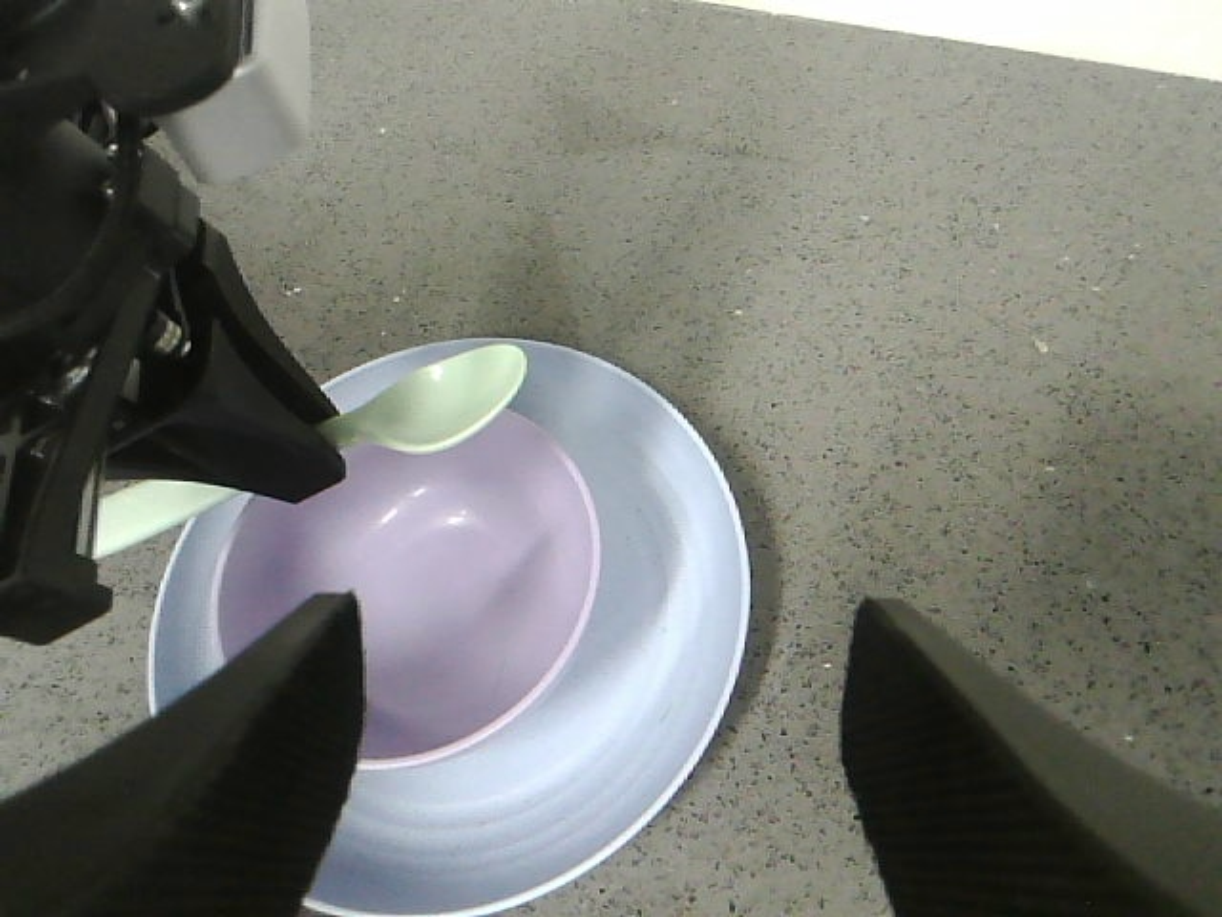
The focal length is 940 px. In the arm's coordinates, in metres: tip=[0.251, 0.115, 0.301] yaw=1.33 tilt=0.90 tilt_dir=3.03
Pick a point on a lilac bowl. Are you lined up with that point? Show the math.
Lilac bowl: at (464, 545)
Spot straight below the gripper: (703, 852)
Gap right in the picture ≈ -0.089 m
Gap up in the picture ≈ 0.110 m
Picture right, in the arm's axes = (cos(yaw), sin(yaw)) = (cos(1.33), sin(1.33)) = (0.238, 0.971)
Picture up, in the arm's axes = (-sin(yaw), cos(yaw)) = (-0.971, 0.238)
Move = gap right · picture right + gap up · picture up = -0.089 · (0.238, 0.971) + 0.110 · (-0.971, 0.238) = (-0.128, -0.060) m
Target = tip + move = (0.251, 0.115) + (-0.128, -0.060) = (0.123, 0.055) m
Length of the move = √((-0.128)² + (-0.060)²) = 0.141 m
Lined up (within 0.02 m)? 0.141 ≥ 0.02, so no
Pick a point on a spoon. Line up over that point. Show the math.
Spoon: at (443, 402)
Spot straight below the gripper: (703, 852)
Gap right in the picture ≈ -0.066 m
Gap up in the picture ≈ 0.111 m
Picture right, in the arm's axes = (cos(yaw), sin(yaw)) = (cos(1.33), sin(1.33)) = (0.238, 0.971)
Picture up, in the arm's axes = (-sin(yaw), cos(yaw)) = (-0.971, 0.238)
Move = gap right · picture right + gap up · picture up = -0.066 · (0.238, 0.971) + 0.111 · (-0.971, 0.238) = (-0.123, -0.038) m
Target = tip + move = (0.251, 0.115) + (-0.123, -0.038) = (0.128, 0.077) m
Length of the move = √((-0.123)² + (-0.038)²) = 0.129 m
Lined up before moving (within 0.02 m)? 0.129 ≥ 0.02, so no
